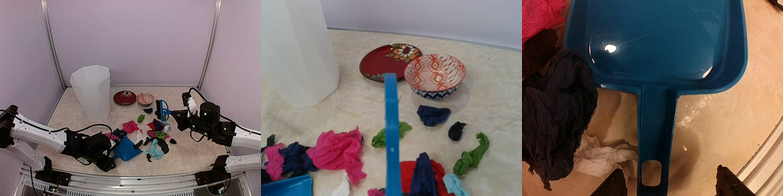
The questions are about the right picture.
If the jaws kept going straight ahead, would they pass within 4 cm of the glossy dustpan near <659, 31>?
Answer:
no
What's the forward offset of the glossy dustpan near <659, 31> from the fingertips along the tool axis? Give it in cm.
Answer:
5
